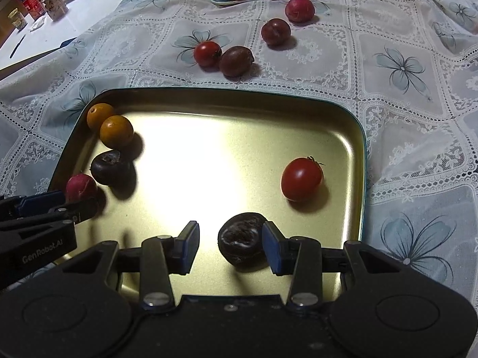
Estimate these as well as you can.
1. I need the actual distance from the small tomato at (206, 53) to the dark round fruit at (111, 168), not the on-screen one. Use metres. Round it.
0.17 m.
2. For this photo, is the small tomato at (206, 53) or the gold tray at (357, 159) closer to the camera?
The gold tray.
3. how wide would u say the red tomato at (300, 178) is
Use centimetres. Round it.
4 cm.
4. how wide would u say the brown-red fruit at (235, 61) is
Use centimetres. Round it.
4 cm.
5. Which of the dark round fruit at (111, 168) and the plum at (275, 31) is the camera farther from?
The plum.
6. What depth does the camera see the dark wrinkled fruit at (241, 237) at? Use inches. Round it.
6 in.
